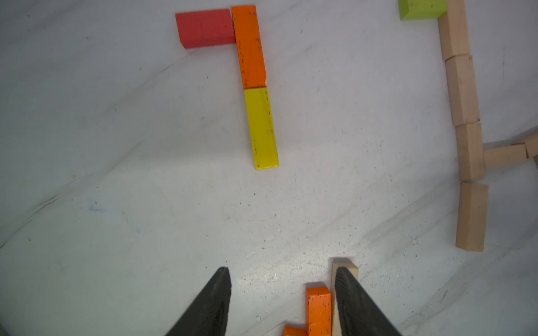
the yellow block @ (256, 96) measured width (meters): 0.027
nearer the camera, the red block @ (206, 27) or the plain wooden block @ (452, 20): red block
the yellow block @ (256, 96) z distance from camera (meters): 0.218
